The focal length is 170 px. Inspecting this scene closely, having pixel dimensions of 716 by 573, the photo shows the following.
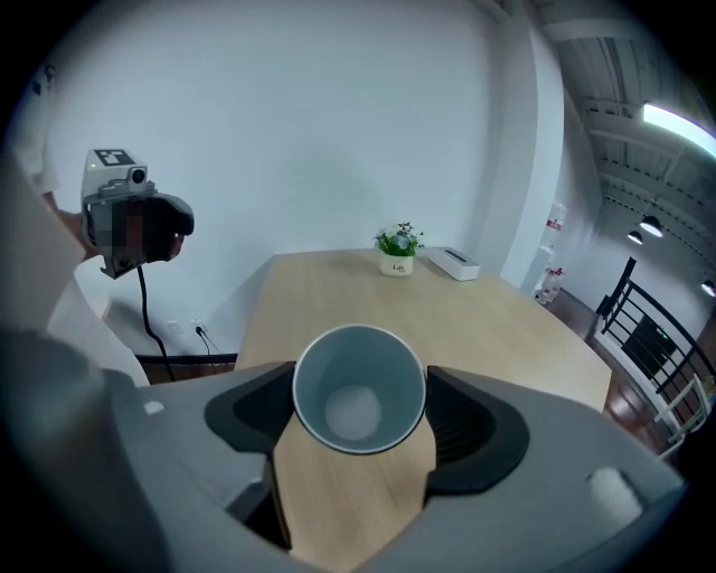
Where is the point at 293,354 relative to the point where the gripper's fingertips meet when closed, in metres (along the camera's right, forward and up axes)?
(-0.118, 0.194, -0.081)

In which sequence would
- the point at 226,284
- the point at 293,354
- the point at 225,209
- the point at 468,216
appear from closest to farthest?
the point at 293,354
the point at 225,209
the point at 226,284
the point at 468,216

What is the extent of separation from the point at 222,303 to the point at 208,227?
41.4 centimetres

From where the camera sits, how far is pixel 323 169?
1.907ft

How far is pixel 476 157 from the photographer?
0.651 meters

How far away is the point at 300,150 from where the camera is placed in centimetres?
52.0

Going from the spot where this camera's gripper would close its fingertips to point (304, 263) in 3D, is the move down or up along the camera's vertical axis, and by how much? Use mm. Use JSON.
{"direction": "up", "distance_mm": 136}

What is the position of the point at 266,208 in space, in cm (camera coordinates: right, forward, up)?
(-37.4, 60.5, 31.0)

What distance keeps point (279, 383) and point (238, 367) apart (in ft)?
0.950

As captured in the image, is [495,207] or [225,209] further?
[495,207]

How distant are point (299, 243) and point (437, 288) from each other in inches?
23.34

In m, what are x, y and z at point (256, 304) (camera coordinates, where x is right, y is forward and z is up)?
(-0.275, 0.414, -0.054)

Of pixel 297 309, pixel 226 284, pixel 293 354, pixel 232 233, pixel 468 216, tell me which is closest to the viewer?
pixel 293 354

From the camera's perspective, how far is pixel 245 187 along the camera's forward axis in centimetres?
53.7

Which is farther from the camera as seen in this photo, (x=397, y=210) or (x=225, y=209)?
(x=397, y=210)

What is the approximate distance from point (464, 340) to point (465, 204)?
0.811 m

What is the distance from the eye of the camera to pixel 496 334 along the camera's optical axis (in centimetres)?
35.9

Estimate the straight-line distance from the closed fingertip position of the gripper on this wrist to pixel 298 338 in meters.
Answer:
0.264

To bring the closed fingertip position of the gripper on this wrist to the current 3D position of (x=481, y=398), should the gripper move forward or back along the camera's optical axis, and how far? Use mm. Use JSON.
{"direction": "back", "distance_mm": 61}

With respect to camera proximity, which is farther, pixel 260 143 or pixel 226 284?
pixel 226 284

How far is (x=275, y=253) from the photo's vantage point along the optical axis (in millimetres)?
712

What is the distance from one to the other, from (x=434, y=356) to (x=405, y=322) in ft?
0.347

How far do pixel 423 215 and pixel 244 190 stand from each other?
81.2 centimetres

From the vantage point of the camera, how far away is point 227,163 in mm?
466

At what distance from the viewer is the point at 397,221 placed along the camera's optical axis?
0.770 metres

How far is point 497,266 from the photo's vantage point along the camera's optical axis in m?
0.855

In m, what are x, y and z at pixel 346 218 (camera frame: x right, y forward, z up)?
(-0.055, 0.711, 0.290)
